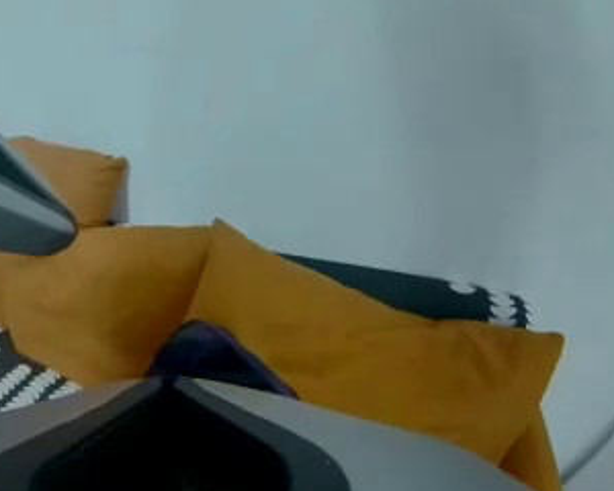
Q: Is the separation between pixel (93, 350) and the camera under 100 cm? True or false?
A: True
Q: Is the separation between pixel (256, 275) and the camera under 30 cm? True or false?
A: False
Q: Is the separation between pixel (76, 309) and the camera under 30 cm? True or false?
A: False
Q: Is the separation between pixel (232, 187) and the camera under 30 cm? True or false?
A: False
Q: Is the separation between pixel (58, 88) and the camera under 30 cm? True or false?
A: False
Q: Is the separation between pixel (50, 332) and the camera under 110 cm? True or false?
A: True
